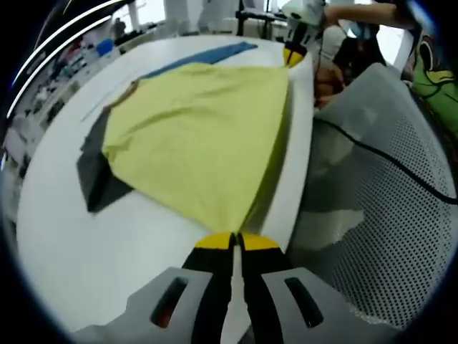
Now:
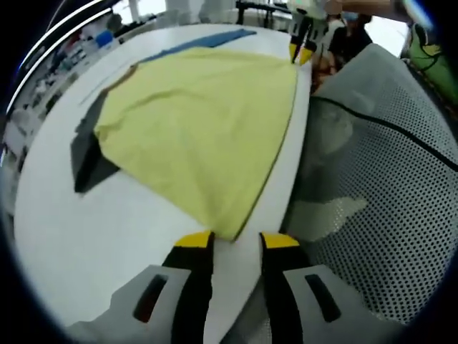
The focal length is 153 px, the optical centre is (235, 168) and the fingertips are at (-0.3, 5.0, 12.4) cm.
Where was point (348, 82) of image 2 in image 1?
[353, 101]
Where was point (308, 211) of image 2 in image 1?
[314, 221]
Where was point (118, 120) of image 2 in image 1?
[125, 140]
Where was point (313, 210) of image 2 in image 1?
[318, 221]
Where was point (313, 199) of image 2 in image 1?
[319, 211]
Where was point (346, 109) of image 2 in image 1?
[346, 135]
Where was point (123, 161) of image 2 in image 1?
[134, 180]
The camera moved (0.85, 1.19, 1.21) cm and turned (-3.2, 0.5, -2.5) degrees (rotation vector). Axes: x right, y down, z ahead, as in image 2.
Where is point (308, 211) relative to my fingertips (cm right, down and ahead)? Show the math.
Same point in image 1: (314, 221)
Lens distortion: too large to triangulate
Depth by eye ≈ 13.4 cm
Right of the camera ≈ 7.3 cm
Down from the camera ≈ 4.2 cm
Offset = (right, down, depth) - fingertips = (7.3, 4.2, 13.4) - (-0.3, 5.0, 12.4) = (7.6, -0.8, 1.0) cm
Between the fingers? no
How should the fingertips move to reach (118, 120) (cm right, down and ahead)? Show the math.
Same point in image 1: (125, 140)
Lens distortion: too large to triangulate
Depth by eye ≈ 18.3 cm
Right of the camera ≈ -18.8 cm
Down from the camera ≈ -7.9 cm
Offset = (right, down, depth) - fingertips = (-18.8, -7.9, 18.3) - (-0.3, 5.0, 12.4) = (-18.5, -12.9, 5.9) cm
Between the fingers? no
